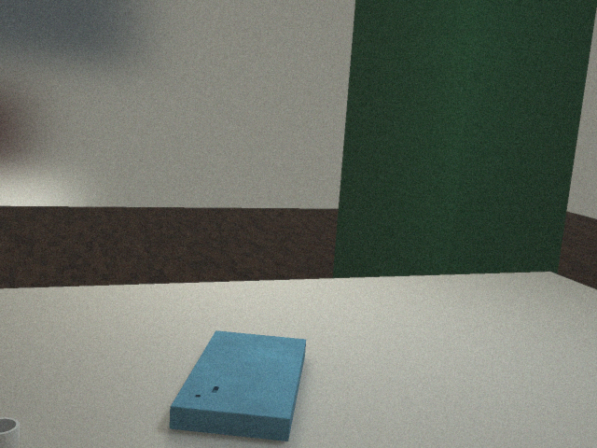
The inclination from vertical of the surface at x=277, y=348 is 90°.
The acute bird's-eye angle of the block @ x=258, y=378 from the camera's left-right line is 85°.
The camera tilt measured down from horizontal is 11°.
